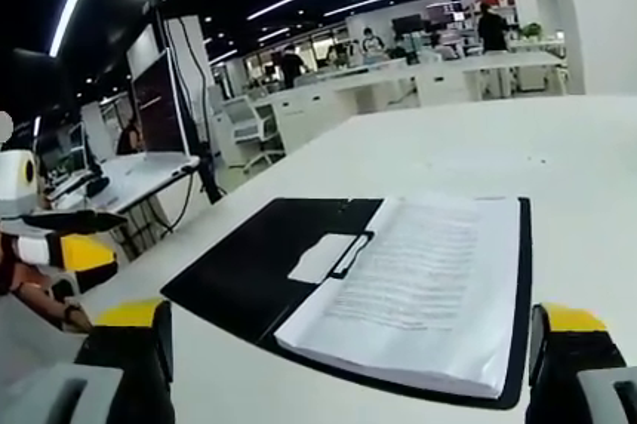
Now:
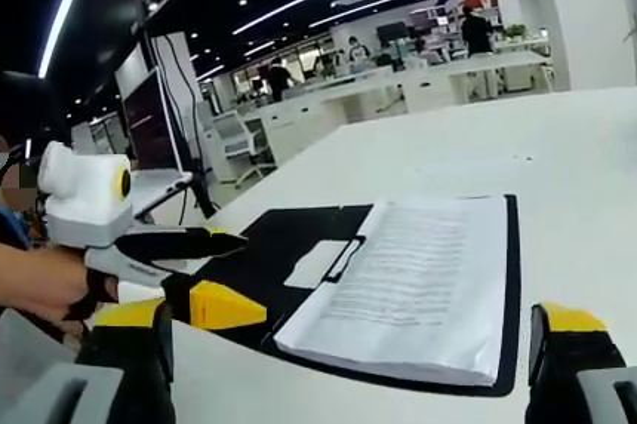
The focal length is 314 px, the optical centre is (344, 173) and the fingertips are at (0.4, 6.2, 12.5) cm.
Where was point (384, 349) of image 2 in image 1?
[390, 353]
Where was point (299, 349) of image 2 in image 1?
[301, 347]
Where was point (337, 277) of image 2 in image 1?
[342, 274]
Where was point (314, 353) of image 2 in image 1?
[316, 353]
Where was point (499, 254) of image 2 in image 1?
[511, 258]
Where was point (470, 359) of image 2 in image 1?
[477, 369]
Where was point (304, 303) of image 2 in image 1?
[308, 299]
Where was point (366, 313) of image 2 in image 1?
[372, 314]
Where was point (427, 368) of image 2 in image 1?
[433, 376]
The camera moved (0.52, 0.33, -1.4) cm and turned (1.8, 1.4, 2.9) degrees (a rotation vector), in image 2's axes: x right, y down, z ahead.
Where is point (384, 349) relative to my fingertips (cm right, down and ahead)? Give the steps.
Same point in image 1: (390, 353)
Lens distortion: too large to triangulate
Estimated depth: about 24.1 cm
Right of the camera: about 3.4 cm
Down from the camera: about 15.3 cm
Offset = (right, down, depth) - fingertips = (3.4, 15.3, 24.1) - (0.4, 6.2, 12.5) = (3.0, 9.1, 11.6) cm
Between the fingers? no
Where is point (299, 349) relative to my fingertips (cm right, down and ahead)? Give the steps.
Same point in image 1: (301, 347)
Lens distortion: significant, but it mostly cancels in the depth
Without the rotation = (301, 347) rotated by (-1.8, -1.4, -2.9) degrees = (302, 363)
Disparity in y = 363 - 349 = 14 px
Pixels from centre = 363 - 173 = 190 px
Depth = (focal length * move down - pixels from centre * move ahead) / disparity = (314 * 0.33 - 190 * (-1.4)) / 14 = (103.62 - (-266)) / 14 = 369.62 / 14 = 26.4 cm
Right of the camera: about -4.3 cm
Down from the camera: about 16.8 cm
Offset = (right, down, depth) - fingertips = (-4.3, 16.8, 26.4) - (0.4, 6.2, 12.5) = (-4.7, 10.6, 13.9) cm
Between the fingers? no
